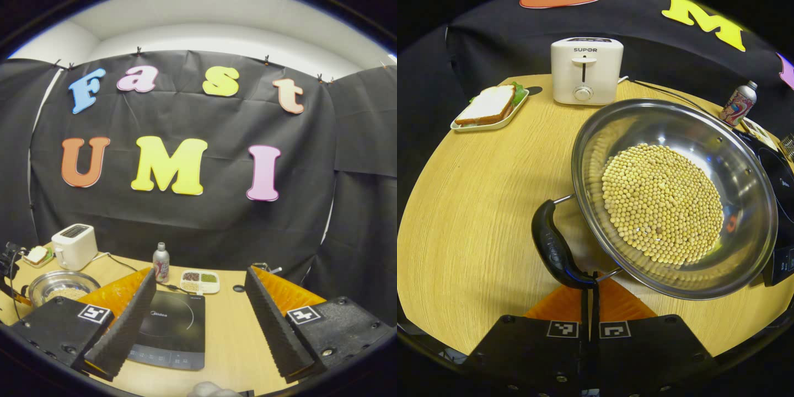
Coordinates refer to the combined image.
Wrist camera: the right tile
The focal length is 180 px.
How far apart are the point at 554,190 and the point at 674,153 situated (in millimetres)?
194

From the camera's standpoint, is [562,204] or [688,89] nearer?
[562,204]

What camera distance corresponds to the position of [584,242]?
185mm

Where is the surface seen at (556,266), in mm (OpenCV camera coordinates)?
(-27, 53, 111)

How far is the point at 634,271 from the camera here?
0.109m

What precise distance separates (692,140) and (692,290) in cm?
24.7

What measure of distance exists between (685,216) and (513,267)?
0.219 meters

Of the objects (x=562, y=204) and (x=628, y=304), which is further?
(x=562, y=204)

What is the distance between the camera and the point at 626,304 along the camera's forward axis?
0.306 ft

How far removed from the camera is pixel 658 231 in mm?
194

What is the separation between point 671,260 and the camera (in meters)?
0.177

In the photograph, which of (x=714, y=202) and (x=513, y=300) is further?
(x=714, y=202)

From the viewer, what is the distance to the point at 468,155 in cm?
22.4

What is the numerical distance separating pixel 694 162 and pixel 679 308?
242 mm

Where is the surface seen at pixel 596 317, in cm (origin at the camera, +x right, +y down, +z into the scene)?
(0.1, 7.6, 7.9)

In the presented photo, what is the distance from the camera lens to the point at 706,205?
0.216 metres

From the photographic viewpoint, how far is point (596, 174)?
0.205 metres
